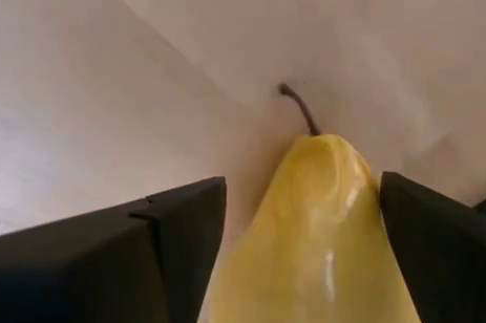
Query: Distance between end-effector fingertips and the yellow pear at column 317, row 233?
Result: 13 mm.
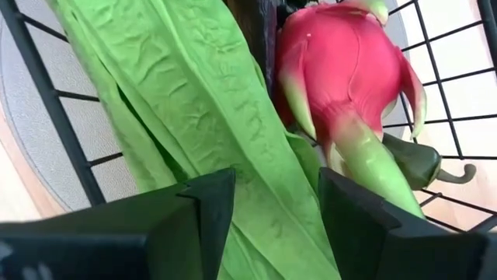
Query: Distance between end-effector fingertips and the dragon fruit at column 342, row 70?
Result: 87 mm.
